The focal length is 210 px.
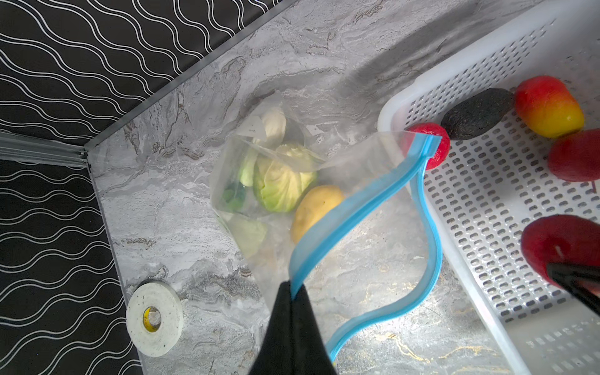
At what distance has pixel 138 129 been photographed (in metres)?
0.450

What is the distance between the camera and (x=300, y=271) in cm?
8.5

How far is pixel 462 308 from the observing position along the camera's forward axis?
29.1 centimetres

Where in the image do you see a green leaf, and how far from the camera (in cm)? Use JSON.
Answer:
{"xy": [233, 196], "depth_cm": 36.9}

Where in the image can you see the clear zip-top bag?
(363, 169)

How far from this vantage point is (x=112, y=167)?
45.7cm

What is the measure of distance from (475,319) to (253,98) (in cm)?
46.8

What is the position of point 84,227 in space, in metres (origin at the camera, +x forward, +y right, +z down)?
(0.471, -0.471, 0.109)

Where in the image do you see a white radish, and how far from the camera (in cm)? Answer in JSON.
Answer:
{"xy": [274, 125], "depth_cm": 33.5}

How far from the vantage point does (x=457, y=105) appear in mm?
279

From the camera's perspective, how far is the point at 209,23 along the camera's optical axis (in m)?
0.404

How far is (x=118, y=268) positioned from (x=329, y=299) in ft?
1.402

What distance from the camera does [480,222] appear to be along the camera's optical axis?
293 millimetres

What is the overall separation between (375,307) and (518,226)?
21.8 cm

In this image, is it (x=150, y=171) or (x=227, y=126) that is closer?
(x=227, y=126)

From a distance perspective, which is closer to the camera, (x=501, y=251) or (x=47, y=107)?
(x=501, y=251)

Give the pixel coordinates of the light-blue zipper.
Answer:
(351,217)

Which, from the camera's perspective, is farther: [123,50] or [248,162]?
[123,50]

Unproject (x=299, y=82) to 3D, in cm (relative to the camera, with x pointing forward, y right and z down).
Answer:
(37.6, 0.8, -15.5)

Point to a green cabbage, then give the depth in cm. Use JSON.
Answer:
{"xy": [282, 181], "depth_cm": 27.2}

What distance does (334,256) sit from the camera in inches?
13.23

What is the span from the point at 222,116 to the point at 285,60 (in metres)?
0.154
